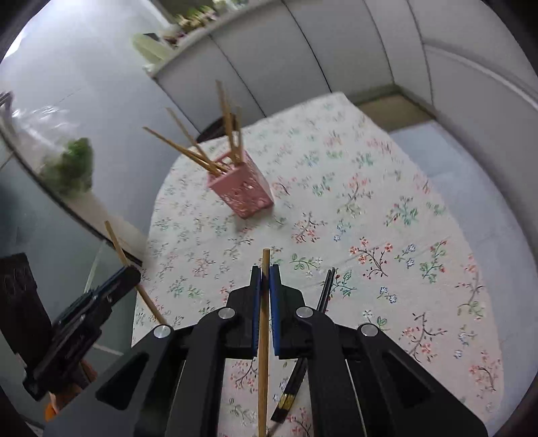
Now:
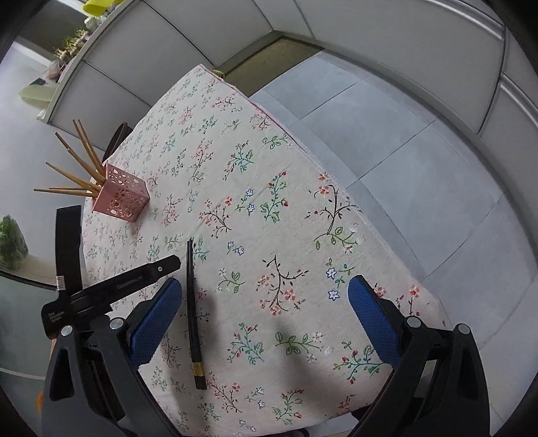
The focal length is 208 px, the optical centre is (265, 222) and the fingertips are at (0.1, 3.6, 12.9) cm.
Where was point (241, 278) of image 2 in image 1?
[387, 325]
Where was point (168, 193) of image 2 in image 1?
[306, 210]
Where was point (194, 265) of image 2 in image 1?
[331, 297]
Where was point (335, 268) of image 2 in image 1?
[465, 333]
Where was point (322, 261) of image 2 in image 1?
[458, 325]
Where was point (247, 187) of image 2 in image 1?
[410, 242]
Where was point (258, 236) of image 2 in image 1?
[413, 291]
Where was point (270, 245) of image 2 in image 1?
[423, 302]
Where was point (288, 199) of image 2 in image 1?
[445, 266]
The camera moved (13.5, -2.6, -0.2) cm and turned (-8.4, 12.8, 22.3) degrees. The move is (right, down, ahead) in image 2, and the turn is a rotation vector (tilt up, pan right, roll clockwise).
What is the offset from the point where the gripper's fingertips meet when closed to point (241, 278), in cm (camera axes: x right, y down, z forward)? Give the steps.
Same point in image 1: (387, 325)
Lens distortion: too large to triangulate
Depth ≈ 20.7 cm
Right of the camera ≈ -2.5 cm
Down from the camera ≈ 5.7 cm
Offset = (right, down, depth) - fingertips = (-2.5, 5.7, 20.7) - (0.1, 3.6, 12.9) = (-2.6, 2.1, 7.8) cm
Would the fingertips close on that exact spot? no
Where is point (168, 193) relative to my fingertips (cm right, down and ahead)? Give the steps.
Same point in image 1: (306, 210)
Lens distortion: too large to triangulate
Depth ≈ 31.8 cm
Right of the camera ≈ -16.2 cm
Down from the camera ≈ -4.8 cm
Offset = (right, down, depth) - fingertips = (-16.2, -4.8, 31.8) - (0.1, 3.6, 12.9) = (-16.3, -8.4, 18.9) cm
Would the fingertips close on that exact spot? no
